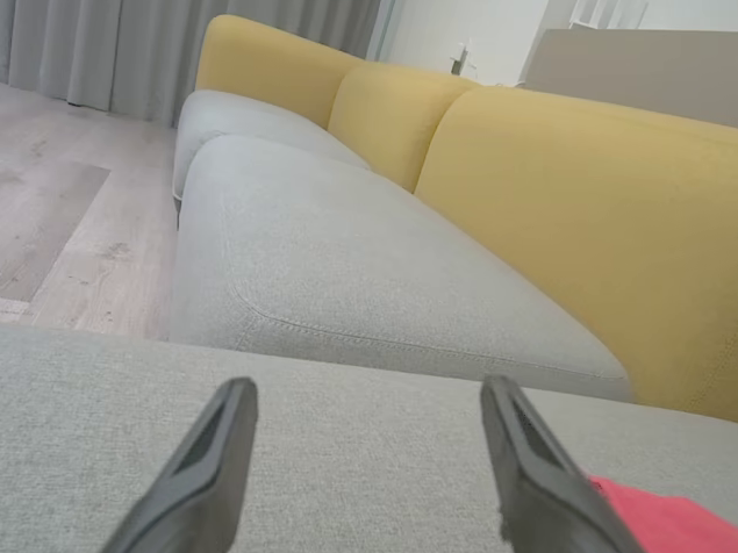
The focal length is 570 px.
Query: the yellow backrest at (644,243) or point (230,112) nearer to camera
Tell me briefly.
Result: The yellow backrest at (644,243).
Query: Range to point (98,94)? Tell me briefly.
Result: Approximately 3.25 metres.
Query: Which is closer to the camera if you compare point (137,209) and point (198,0)? Tell me briefly.
Result: Pretty sure it's point (137,209).
Query: camera to point (697,350) distance pls
Tell me briefly.
Result: It's roughly 0.72 metres from the lens.
Query: depth of point (670,452)
Tell me briefly.
Result: 0.43 metres.
Query: the depth at point (667,467)? Tell me briefly.
Result: Roughly 0.39 metres.
Query: How far are the yellow backrest at (644,243) and point (198,0) from each other? Tell me briefly.
Result: It's about 3.11 metres.
Query: need distance point (98,94) to point (670,452)
Tell me briefly.
Result: Looks like 3.50 metres.
